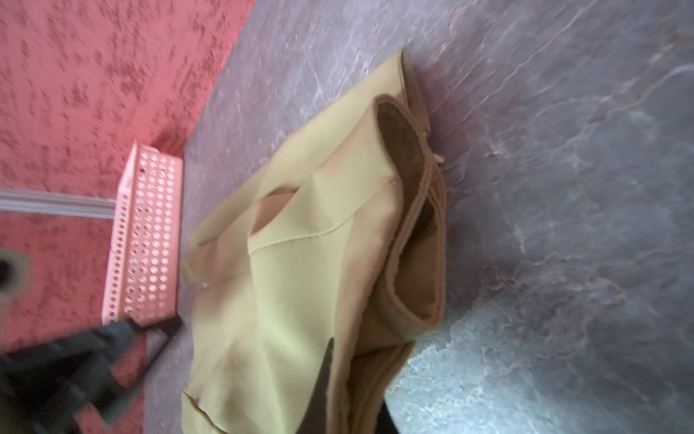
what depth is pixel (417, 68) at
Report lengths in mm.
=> 155 millimetres
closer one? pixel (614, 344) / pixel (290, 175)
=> pixel (614, 344)
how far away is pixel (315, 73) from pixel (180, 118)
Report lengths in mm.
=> 434 millimetres
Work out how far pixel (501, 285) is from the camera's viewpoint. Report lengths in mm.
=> 113 millimetres
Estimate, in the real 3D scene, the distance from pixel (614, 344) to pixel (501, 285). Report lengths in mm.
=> 37 millimetres
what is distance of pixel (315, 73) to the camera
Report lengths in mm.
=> 232 millimetres
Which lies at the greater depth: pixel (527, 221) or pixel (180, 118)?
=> pixel (180, 118)
